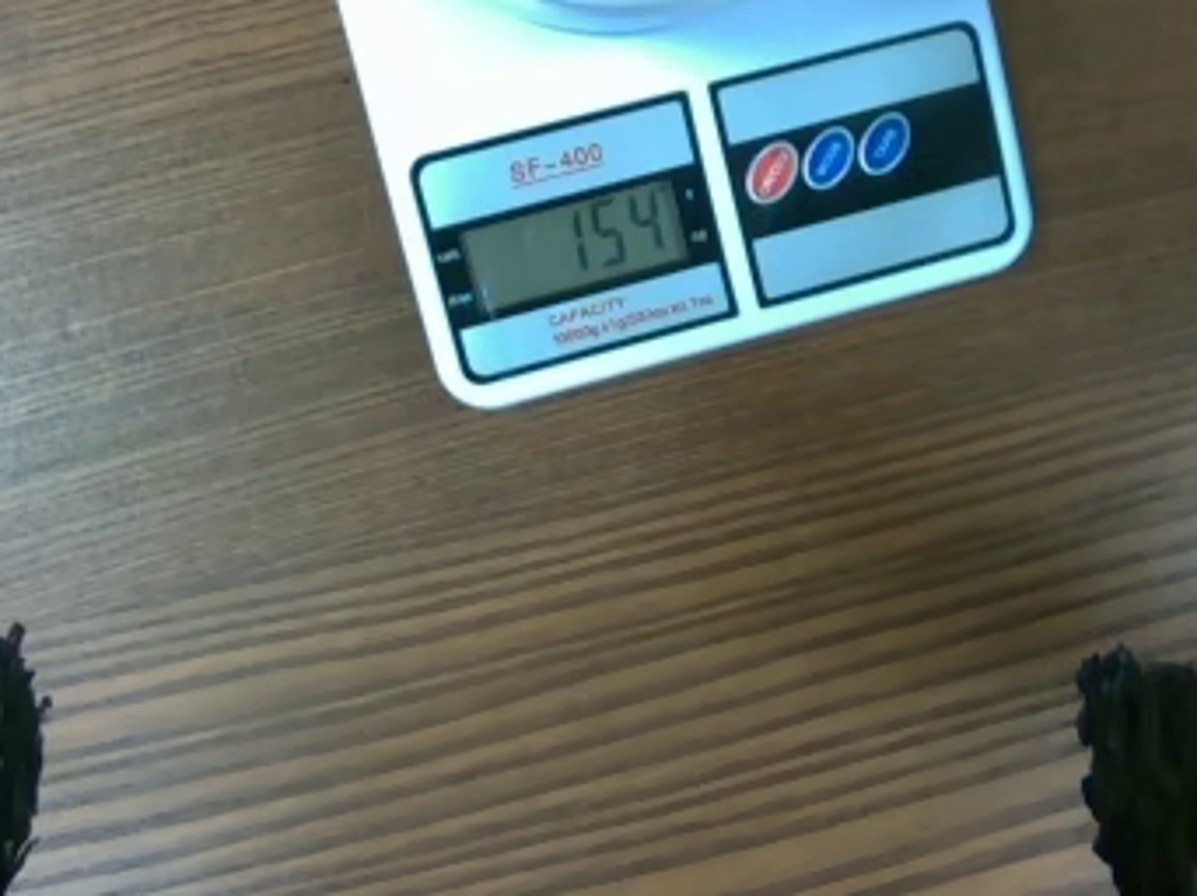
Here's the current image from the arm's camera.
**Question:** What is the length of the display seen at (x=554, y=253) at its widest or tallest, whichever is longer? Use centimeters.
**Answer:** 5.0

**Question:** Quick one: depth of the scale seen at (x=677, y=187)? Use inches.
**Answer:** 10.7

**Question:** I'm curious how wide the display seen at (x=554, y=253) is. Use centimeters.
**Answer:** 2.1

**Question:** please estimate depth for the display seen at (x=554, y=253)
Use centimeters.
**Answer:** 27.0

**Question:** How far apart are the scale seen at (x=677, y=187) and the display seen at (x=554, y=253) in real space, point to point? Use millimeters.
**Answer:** 33

